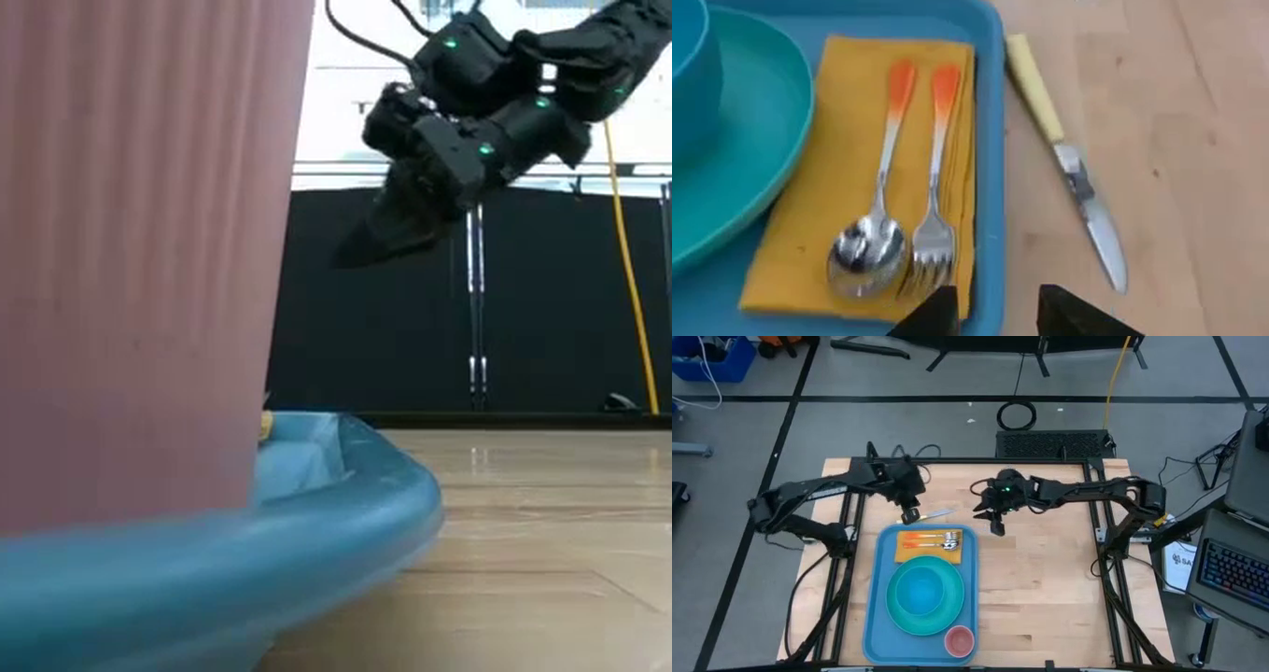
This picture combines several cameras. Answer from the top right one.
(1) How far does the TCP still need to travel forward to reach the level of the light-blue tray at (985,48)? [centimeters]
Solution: 28.1
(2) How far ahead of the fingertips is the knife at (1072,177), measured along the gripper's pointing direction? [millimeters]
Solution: 191
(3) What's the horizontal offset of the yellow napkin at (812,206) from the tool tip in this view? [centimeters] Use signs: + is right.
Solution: -9.4
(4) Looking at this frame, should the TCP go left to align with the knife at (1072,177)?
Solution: Nope
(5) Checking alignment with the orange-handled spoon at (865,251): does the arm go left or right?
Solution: left
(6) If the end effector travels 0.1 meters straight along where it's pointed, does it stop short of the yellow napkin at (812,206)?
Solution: Yep
